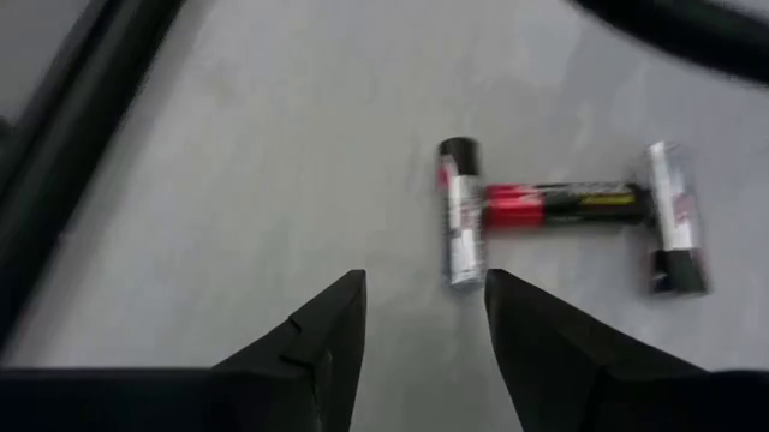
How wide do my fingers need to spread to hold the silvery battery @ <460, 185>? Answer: Somewhere near 1.1 cm.
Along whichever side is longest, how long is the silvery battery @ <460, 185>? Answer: I'd put the silvery battery @ <460, 185> at 4.7 cm.
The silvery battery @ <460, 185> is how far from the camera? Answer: I'd say 11.9 cm.
